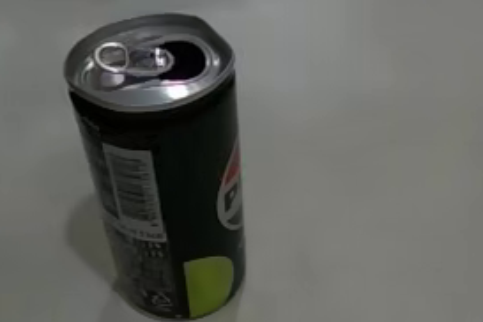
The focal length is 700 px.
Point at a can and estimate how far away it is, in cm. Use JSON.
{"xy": [156, 119], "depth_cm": 19.7}
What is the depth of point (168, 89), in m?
0.200
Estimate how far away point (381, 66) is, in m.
0.383
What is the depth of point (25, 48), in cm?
40.7
